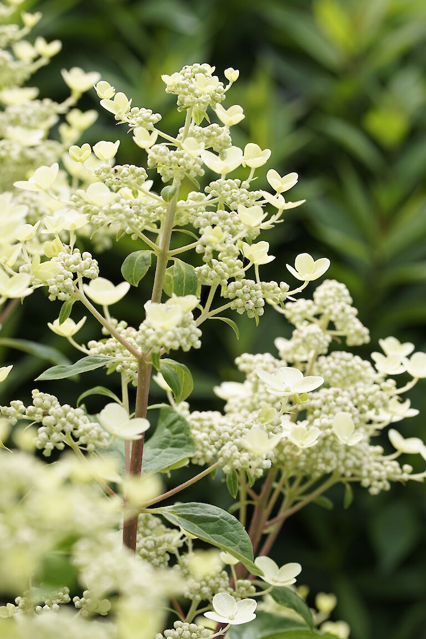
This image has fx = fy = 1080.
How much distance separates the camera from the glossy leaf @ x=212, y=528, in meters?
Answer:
Depth: 0.448 m.
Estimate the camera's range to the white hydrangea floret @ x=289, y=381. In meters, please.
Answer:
I'd estimate 0.451 m.
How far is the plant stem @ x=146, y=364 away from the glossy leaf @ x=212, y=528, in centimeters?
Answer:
Close to 7.3 cm.
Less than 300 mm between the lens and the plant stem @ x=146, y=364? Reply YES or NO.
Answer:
NO.
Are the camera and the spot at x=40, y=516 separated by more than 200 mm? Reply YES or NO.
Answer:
YES.
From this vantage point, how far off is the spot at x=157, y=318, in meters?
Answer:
Looks like 0.392 m.
